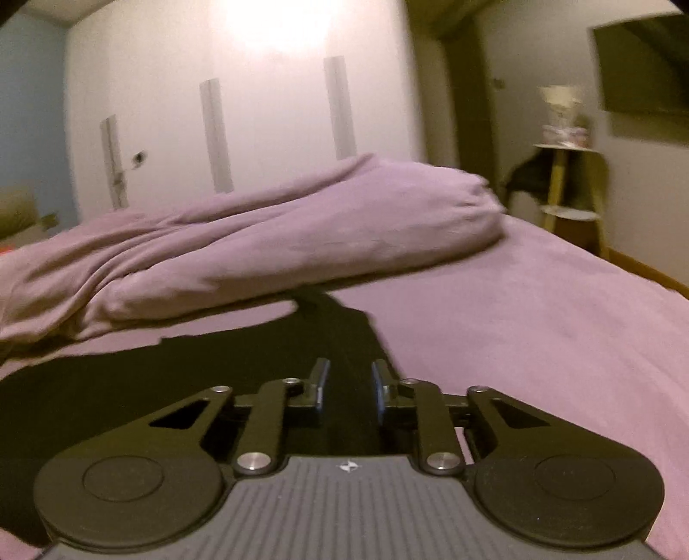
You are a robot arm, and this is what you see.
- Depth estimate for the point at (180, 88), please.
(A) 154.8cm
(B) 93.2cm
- A
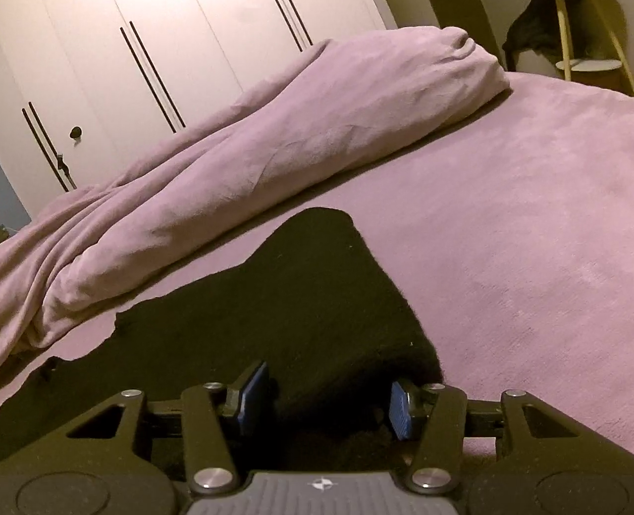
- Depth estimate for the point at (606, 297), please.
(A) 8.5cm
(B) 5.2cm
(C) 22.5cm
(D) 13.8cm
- D
